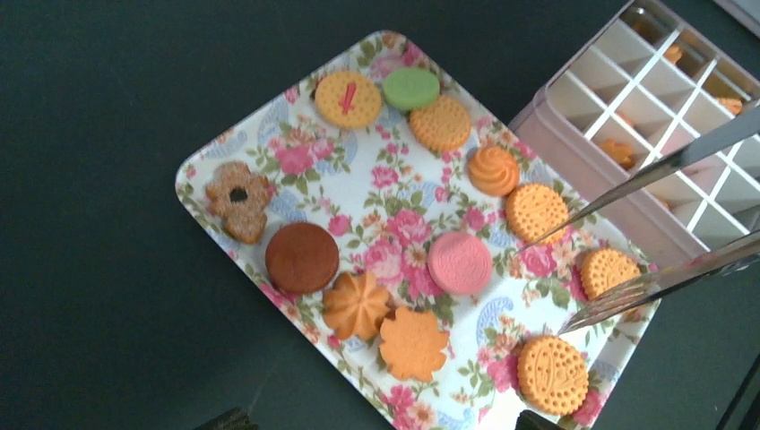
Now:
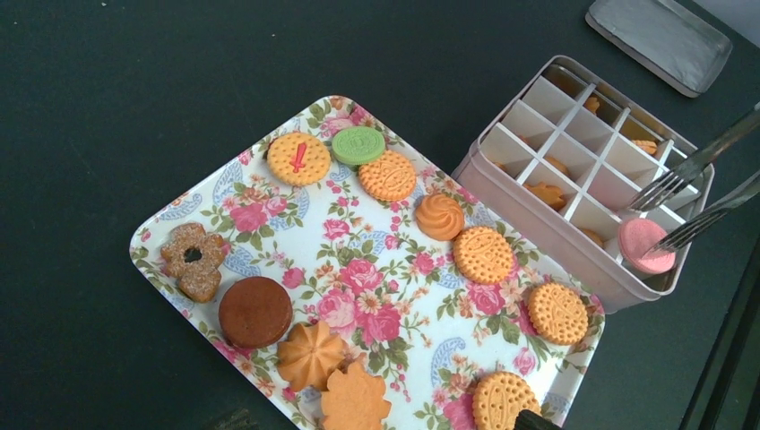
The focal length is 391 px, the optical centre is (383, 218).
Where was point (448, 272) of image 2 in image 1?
[499, 230]
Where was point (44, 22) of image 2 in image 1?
out of view
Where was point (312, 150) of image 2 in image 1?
[362, 92]
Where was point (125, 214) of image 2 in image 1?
[168, 149]
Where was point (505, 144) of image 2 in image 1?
[573, 95]
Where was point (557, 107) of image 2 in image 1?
[634, 55]
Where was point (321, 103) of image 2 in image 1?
[372, 40]
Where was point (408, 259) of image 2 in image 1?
[458, 213]
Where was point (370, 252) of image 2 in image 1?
[419, 203]
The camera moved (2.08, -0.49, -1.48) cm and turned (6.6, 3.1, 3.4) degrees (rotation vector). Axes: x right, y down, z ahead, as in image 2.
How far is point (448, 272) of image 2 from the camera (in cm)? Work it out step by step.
In image 1: (499, 230)
Lens distortion: small
Without the rotation = (499, 230) rotated by (-6.6, -3.1, -3.4) degrees = (479, 269)
Parallax in x = 479 - 448 = 31 px
Pixels from centre = 479 - 383 = 96 px
Depth = (focal length · move right - pixels from centre · move ahead) / parallax = (391 · 2.08 - 96 · (-1.48)) / 31 = (813.28 - (-142.08)) / 31 = 955.36 / 31 = 30.8 cm
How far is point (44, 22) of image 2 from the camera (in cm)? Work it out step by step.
In image 1: out of view, so can't triangulate
Depth ≈ 32.7 cm
